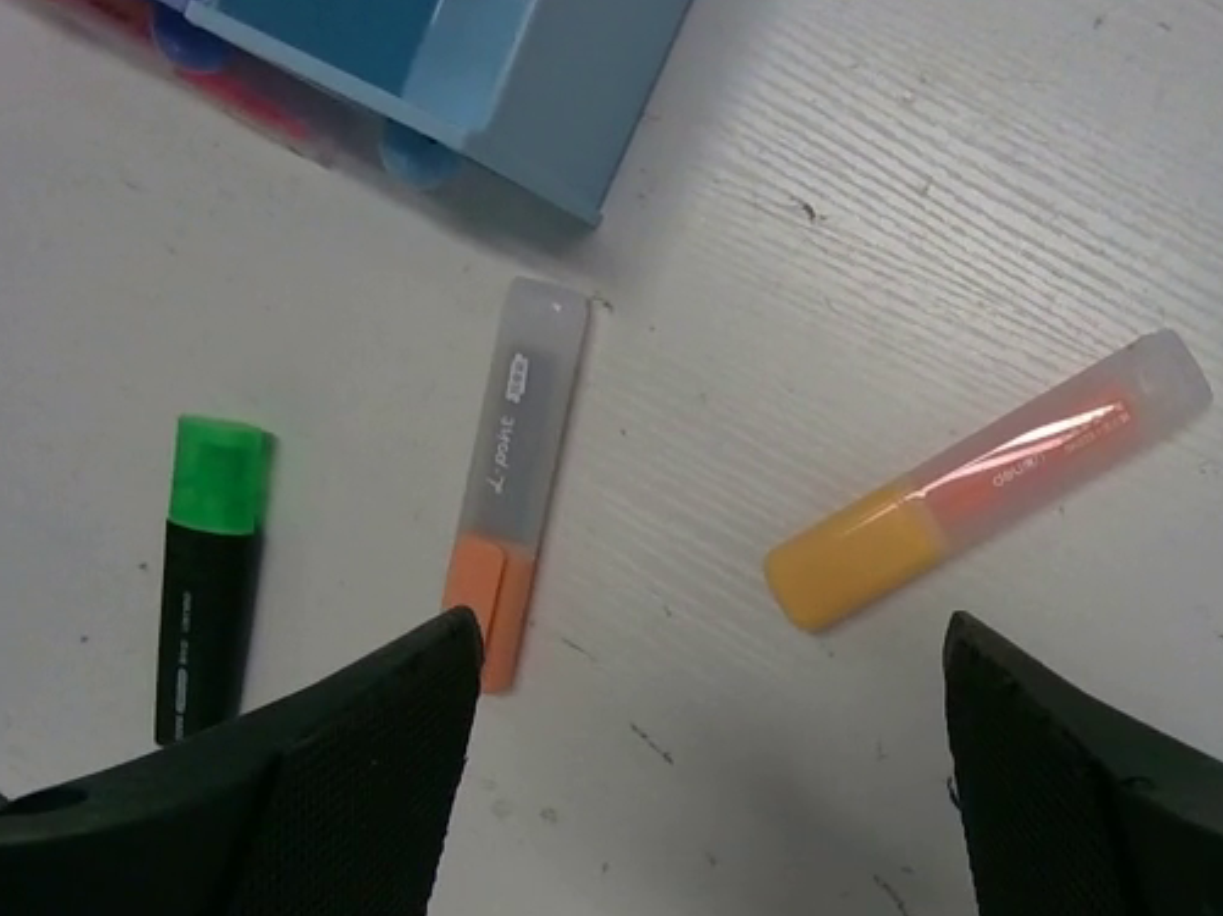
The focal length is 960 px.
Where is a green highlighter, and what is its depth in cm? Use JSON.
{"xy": [220, 455], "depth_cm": 28.1}
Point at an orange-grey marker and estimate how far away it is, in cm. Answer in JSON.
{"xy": [540, 326], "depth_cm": 26.1}
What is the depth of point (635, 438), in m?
0.269
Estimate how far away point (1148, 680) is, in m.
0.245
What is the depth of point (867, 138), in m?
0.250
